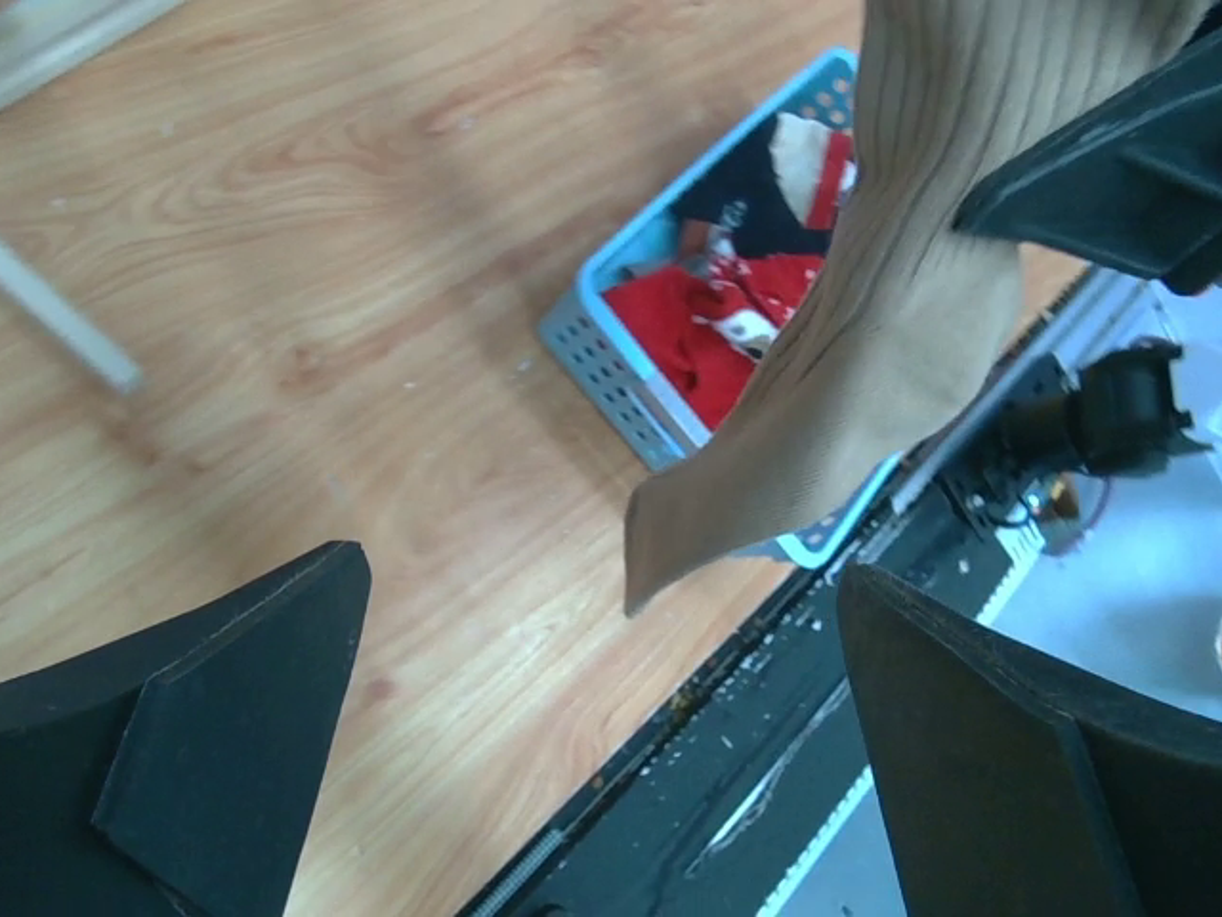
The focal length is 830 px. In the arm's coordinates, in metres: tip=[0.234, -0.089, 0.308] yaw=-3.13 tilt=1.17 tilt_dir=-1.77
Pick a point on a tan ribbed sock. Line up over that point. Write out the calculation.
Tan ribbed sock: at (982, 71)
Where the gripper would land: (332, 630)
Offset right in the image ~ 0.058 m
Offset up in the image ~ 0.095 m
Image right, in the arm's axes = (cos(yaw), sin(yaw)) = (cos(-3.13), sin(-3.13)) = (-1.000, -0.012)
Image up, in the arm's axes = (-sin(yaw), cos(yaw)) = (0.012, -1.000)
Move = offset right * image right + offset up * image up = 0.058 * (-1.000, -0.012) + 0.095 * (0.012, -1.000) = (-0.057, -0.096) m
New position = tip + move = (0.234, -0.089) + (-0.057, -0.096) = (0.177, -0.185) m
Length of the move = sqrt((-0.057)**2 + (-0.096)**2) = 0.112 m
Lined up before the move (within 0.02 m)? 0.112 >= 0.02, so no
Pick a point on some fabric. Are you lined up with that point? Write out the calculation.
Fabric: at (701, 323)
Where the gripper would land: (332, 630)
Offset right in the image ~ 0.186 m
Offset up in the image ~ 0.184 m
Image right, in the arm's axes = (cos(yaw), sin(yaw)) = (cos(-3.13), sin(-3.13)) = (-1.000, -0.012)
Image up, in the arm's axes = (-sin(yaw), cos(yaw)) = (0.012, -1.000)
Move = offset right * image right + offset up * image up = 0.186 * (-1.000, -0.012) + 0.184 * (0.012, -1.000) = (-0.184, -0.186) m
New position = tip + move = (0.234, -0.089) + (-0.184, -0.186) = (0.050, -0.275) m
Length of the move = sqrt((-0.184)**2 + (-0.186)**2) = 0.262 m
Lined up (within 0.02 m)? 0.262 >= 0.02, so no
